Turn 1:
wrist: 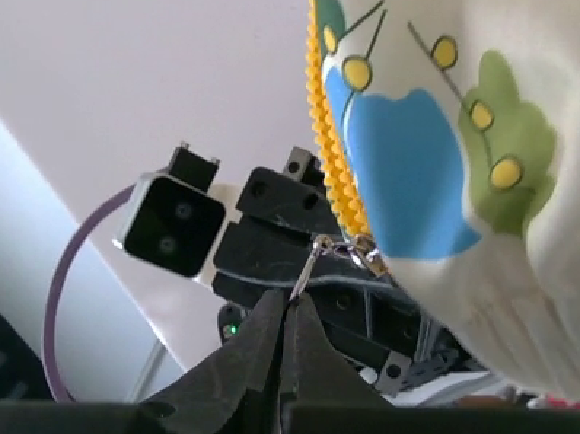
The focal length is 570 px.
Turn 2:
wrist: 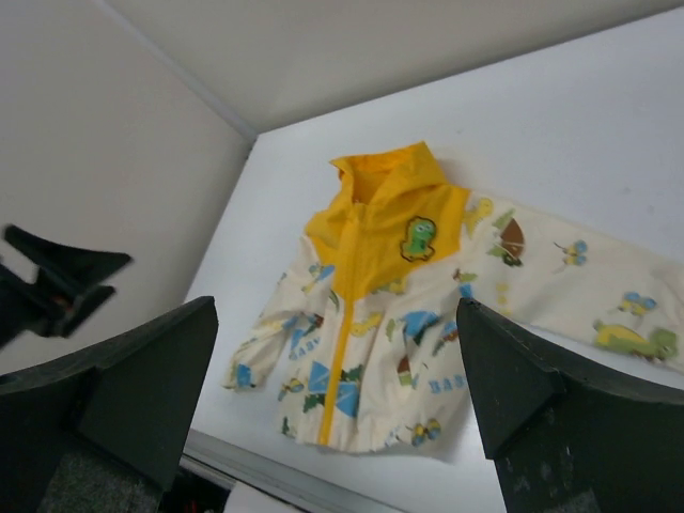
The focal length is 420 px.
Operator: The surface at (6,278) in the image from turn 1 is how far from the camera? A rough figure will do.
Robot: 92 inches
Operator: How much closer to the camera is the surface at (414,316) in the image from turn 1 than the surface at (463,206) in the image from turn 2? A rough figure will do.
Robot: 13 inches
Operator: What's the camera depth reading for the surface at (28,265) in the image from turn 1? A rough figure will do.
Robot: 90 inches
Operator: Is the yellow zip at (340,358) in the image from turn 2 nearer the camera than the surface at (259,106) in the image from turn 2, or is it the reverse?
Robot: The yellow zip at (340,358) in the image from turn 2
